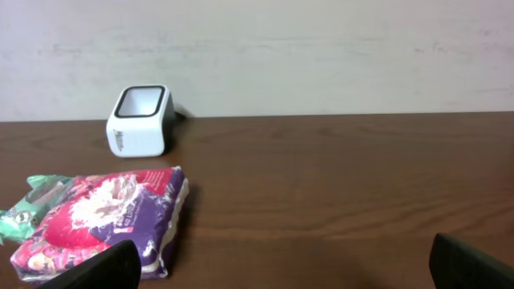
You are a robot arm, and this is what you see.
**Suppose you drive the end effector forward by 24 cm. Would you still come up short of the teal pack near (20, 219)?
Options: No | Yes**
No

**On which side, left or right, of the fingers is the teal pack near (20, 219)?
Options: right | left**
left

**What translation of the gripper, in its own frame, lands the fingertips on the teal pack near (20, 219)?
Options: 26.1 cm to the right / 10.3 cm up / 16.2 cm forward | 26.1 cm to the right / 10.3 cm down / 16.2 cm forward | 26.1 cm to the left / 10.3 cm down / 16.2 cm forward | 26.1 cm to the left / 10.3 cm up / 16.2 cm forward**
26.1 cm to the left / 10.3 cm down / 16.2 cm forward

